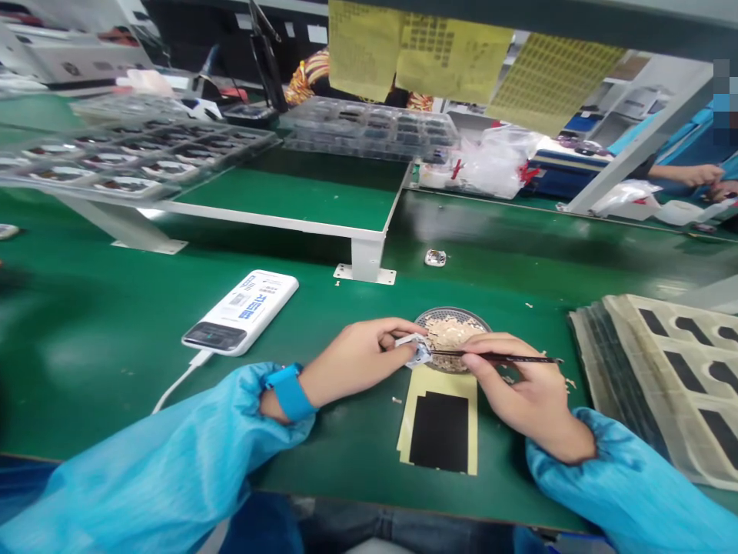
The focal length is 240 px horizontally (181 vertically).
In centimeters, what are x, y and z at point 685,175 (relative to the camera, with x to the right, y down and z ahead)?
(108.0, -46.3, 66.2)

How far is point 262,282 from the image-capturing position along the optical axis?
36.1cm

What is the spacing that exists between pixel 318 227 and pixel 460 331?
260 millimetres

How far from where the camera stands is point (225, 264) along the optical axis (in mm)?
453

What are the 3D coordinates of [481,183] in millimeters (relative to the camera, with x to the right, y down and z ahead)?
(310, -345, 617)

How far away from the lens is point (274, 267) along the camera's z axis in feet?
1.452

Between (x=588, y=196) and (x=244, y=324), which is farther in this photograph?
(x=588, y=196)

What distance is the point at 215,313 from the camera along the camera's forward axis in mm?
330

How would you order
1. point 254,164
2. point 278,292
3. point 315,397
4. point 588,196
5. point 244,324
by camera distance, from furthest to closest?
point 588,196 > point 254,164 > point 278,292 > point 244,324 > point 315,397

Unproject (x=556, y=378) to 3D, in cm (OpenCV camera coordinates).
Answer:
(16.0, 11.6, 18.5)

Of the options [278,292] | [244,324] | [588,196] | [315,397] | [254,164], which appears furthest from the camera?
[588,196]

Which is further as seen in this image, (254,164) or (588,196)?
(588,196)

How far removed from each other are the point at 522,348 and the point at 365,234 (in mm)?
228

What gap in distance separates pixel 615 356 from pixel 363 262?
0.358 m

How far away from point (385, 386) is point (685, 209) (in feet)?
3.280

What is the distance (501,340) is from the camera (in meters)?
0.212

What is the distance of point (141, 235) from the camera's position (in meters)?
0.428

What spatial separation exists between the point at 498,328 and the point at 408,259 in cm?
22.0

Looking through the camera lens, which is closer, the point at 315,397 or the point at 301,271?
the point at 315,397

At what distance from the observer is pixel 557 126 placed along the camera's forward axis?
15.94 inches

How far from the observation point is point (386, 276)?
1.330 ft

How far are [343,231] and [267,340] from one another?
0.691ft

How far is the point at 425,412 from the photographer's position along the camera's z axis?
263 mm
